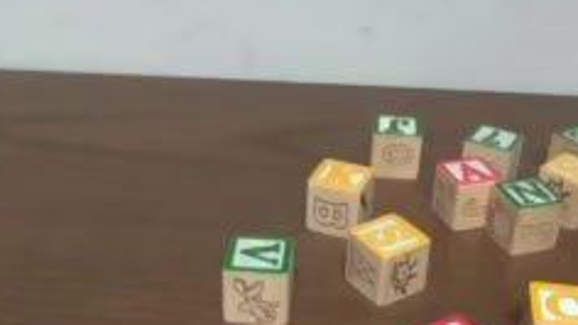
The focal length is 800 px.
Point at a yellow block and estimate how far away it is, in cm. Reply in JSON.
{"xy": [564, 306], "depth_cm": 34.9}
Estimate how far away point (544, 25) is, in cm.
60.4
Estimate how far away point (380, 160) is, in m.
0.493
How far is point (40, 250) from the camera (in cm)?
41.6
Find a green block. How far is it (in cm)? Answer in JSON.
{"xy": [258, 252], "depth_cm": 37.1}
